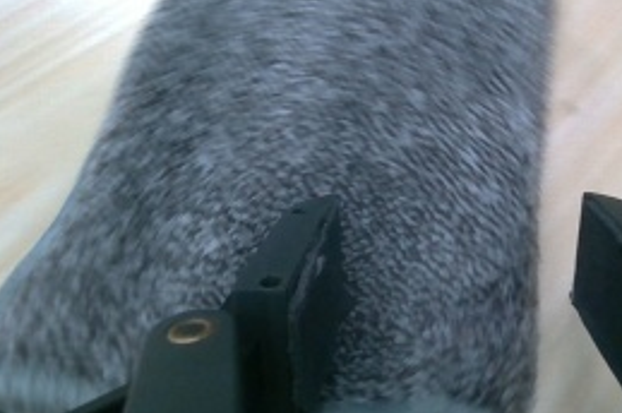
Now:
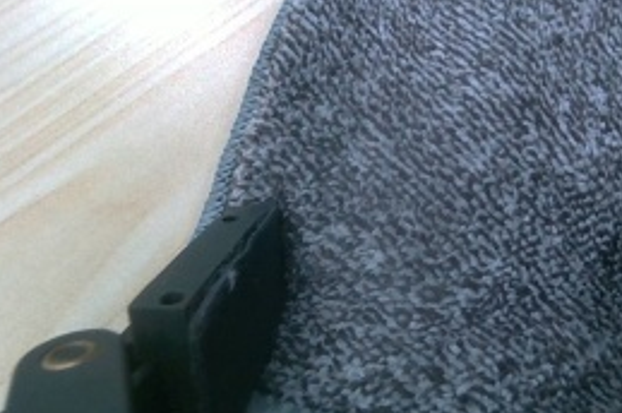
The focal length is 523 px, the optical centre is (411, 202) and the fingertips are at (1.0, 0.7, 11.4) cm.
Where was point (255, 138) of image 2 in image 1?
[114, 134]
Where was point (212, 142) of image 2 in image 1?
[81, 137]
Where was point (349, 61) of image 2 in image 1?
[204, 71]
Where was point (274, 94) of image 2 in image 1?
[134, 98]
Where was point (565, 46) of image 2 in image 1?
[390, 56]
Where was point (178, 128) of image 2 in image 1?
[52, 122]
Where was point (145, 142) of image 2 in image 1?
[20, 133]
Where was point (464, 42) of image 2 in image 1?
[302, 54]
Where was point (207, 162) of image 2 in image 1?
[76, 153]
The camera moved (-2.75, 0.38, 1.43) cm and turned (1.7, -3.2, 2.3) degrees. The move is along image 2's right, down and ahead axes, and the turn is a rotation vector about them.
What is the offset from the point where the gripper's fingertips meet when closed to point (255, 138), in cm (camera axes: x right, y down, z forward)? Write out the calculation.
Same point in image 1: (114, 134)
Lens distortion: small
Corrected for the turn = (114, 134) rotated by (-1.7, 3.2, -2.3) degrees = (150, 162)
Shift in x = 150 - 255 = -105 px
Pixels from centre = 150 - 411 = -261 px
Depth = (focal length × move right - pixels from centre × move ahead) / shift = (523 × (-2.75) - (-261) × 1.43) / (-105) = (-1438.25 - (-373.23)) / (-105) = -1065.02 / (-105) = 10.1 cm
Right of the camera = (x - centre x) × depth / focal length = (255 - 411) × 10.1 / 523 = -3.0 cm
Down from the camera = (y - centre y) × depth / focal length = (138 - 202) × 10.1 / 523 = -1.2 cm
From the fingertips = (right, down, depth) - fingertips = (-3.0, -1.2, 10.1) - (1.0, 0.7, 11.4) = (-4.0, -1.9, -1.3) cm
Is that point where the fingertips would close? no
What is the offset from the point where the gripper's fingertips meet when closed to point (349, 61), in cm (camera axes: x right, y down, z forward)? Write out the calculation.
Same point in image 1: (204, 71)
Lens distortion: small
Corrected for the turn = (204, 71) rotated by (-1.7, 3.2, -2.3) degrees = (234, 97)
Shift in x = 234 - 349 = -115 px
Pixels from centre = 234 - 411 = -177 px
Depth = (focal length × move right - pixels from centre × move ahead) / shift = (523 × (-2.75) - (-177) × 1.43) / (-115) = (-1438.25 - (-253.11)) / (-115) = -1185.14 / (-115) = 10.3 cm
Right of the camera = (x - centre x) × depth / focal length = (349 - 411) × 10.3 / 523 = -1.2 cm
Down from the camera = (y - centre y) × depth / focal length = (61 - 202) × 10.3 / 523 = -2.8 cm
From the fingertips = (right, down, depth) - fingertips = (-1.2, -2.8, 10.3) - (1.0, 0.7, 11.4) = (-2.2, -3.5, -1.1) cm
Is that point where the fingertips would close? no
